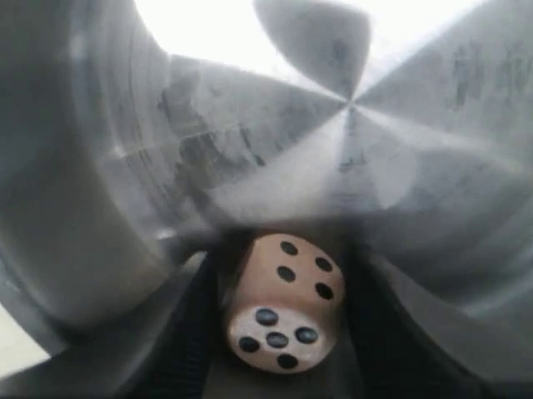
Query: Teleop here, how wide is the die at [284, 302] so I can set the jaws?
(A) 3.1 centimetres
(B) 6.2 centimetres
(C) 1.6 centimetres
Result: (A) 3.1 centimetres
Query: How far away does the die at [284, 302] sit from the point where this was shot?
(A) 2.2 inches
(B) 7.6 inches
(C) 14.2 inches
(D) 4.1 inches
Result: (D) 4.1 inches
